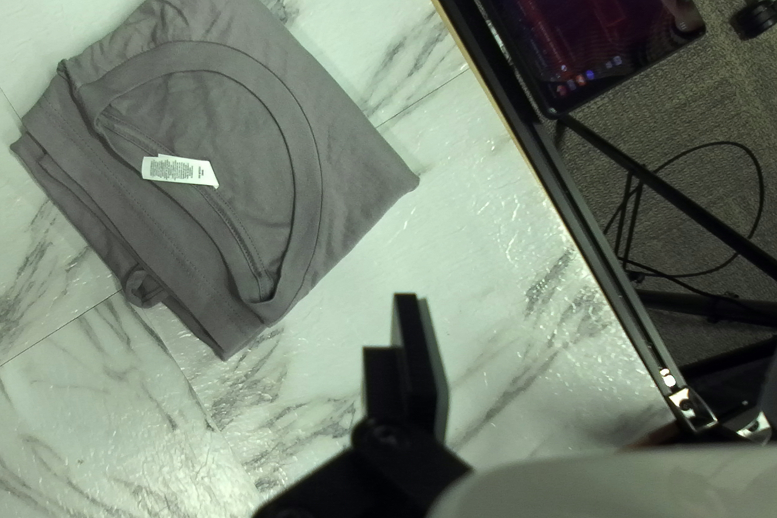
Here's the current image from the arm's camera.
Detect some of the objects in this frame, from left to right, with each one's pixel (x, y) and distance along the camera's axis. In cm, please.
- folded gray t-shirt: [302, 175]; 45.0 cm
- black tablet screen: [570, 52]; 46.0 cm

